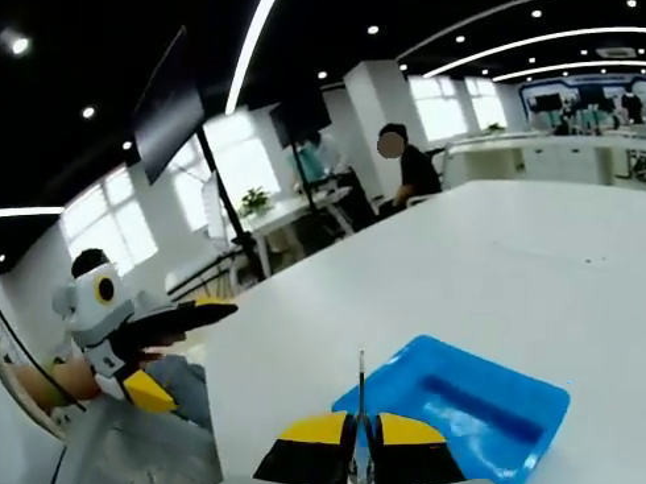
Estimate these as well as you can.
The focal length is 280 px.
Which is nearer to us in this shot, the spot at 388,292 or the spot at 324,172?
The spot at 388,292.
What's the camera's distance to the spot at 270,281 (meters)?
0.78 m.
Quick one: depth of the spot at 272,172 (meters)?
4.36 m.
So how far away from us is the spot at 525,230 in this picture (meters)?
0.50 m.
